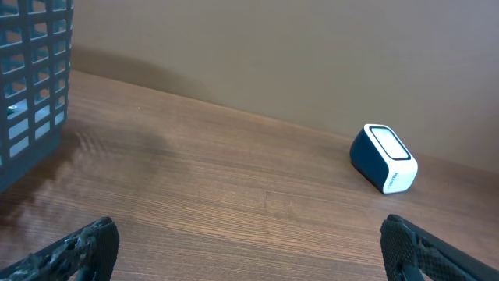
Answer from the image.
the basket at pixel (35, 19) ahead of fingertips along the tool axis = 184 millimeters
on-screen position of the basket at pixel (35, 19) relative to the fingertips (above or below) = above
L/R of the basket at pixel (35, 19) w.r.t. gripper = left
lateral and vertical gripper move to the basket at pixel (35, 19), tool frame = left by 196 millimeters and up by 71 millimeters
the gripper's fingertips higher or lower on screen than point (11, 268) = higher
